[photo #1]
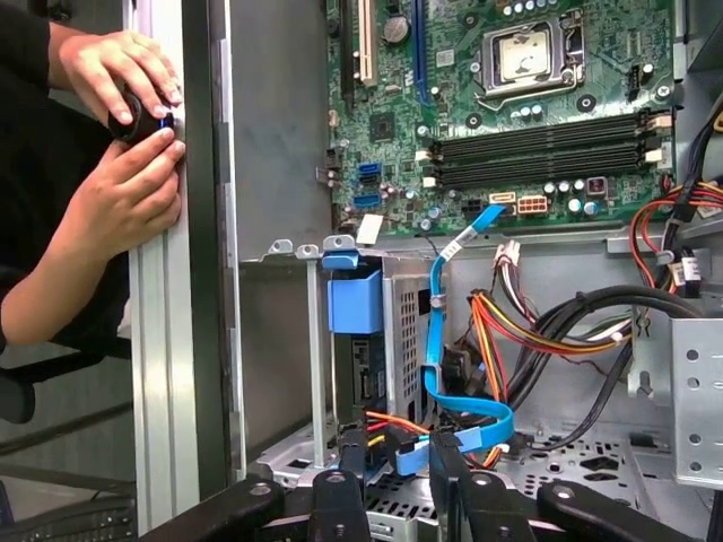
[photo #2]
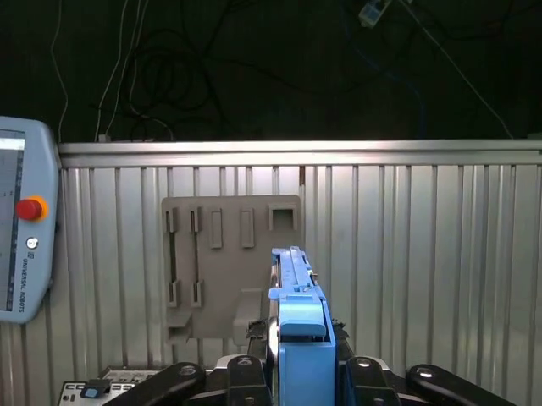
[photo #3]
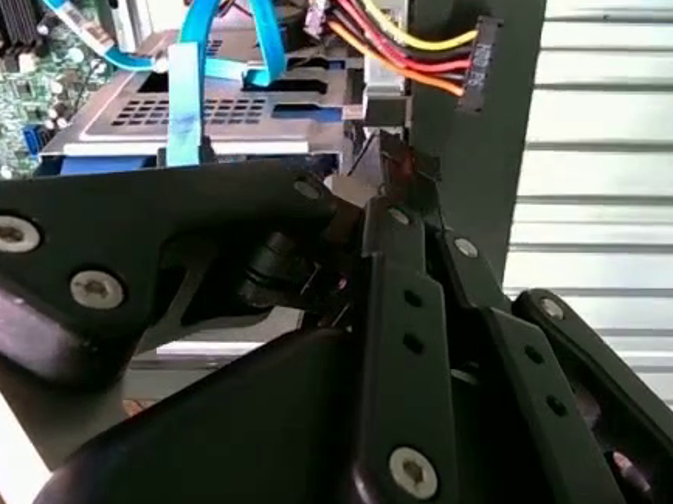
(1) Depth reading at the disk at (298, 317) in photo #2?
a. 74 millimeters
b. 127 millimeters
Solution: b
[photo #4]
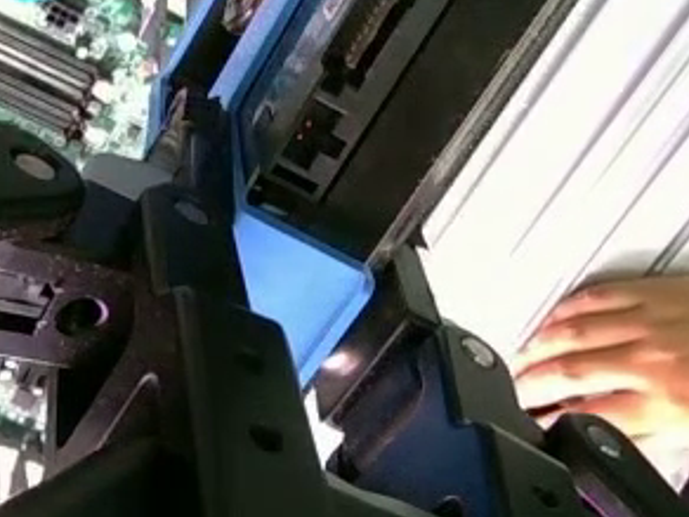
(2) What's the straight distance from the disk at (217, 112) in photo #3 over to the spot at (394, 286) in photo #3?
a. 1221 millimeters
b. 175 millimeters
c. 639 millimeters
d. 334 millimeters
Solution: b
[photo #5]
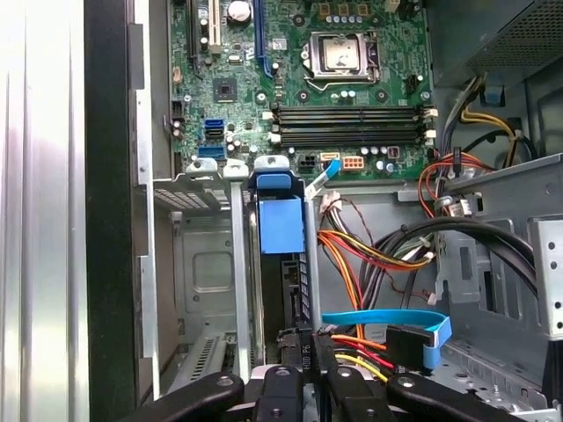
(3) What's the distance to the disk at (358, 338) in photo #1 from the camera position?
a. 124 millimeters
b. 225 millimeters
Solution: b
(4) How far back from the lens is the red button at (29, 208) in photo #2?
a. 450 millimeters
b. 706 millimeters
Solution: a
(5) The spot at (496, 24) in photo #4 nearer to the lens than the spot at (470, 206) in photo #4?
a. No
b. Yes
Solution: b
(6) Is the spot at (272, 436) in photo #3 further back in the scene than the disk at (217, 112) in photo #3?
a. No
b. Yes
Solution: a
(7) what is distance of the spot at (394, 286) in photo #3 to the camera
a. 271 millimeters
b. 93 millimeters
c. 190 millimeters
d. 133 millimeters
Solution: b
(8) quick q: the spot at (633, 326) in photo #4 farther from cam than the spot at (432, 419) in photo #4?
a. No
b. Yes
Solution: b
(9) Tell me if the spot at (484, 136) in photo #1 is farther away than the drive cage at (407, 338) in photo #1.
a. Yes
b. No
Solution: a
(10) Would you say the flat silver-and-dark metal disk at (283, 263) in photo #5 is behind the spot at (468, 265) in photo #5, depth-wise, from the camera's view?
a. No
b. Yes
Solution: a
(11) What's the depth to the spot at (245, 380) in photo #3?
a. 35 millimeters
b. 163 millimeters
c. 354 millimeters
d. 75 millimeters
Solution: d
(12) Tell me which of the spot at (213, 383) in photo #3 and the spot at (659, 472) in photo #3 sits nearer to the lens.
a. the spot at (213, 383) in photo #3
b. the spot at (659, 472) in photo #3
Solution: a
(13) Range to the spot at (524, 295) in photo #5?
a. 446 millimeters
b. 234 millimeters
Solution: b
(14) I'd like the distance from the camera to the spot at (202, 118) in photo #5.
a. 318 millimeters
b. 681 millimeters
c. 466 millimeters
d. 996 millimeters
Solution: a
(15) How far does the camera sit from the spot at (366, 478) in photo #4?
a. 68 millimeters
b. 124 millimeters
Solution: b
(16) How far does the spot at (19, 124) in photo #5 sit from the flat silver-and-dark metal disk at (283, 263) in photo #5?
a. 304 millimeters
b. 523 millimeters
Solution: a
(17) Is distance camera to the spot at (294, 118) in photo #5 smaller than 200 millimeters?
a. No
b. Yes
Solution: a
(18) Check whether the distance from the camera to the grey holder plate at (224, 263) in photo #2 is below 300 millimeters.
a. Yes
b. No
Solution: b
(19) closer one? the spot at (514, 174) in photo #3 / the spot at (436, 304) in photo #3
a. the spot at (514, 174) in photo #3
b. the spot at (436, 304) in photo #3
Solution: b
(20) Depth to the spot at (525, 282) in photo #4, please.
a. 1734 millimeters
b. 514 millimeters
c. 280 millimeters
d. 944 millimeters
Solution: b
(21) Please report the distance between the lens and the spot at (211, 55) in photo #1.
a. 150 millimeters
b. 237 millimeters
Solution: b
